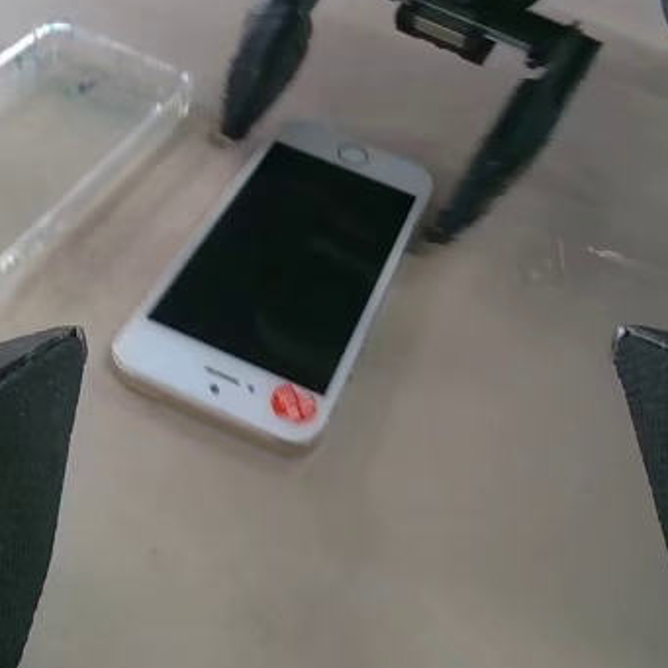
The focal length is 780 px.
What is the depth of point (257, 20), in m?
0.249
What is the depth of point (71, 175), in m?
0.234
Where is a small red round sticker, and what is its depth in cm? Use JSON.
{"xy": [292, 404], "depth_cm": 18.9}
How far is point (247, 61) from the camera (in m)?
0.250
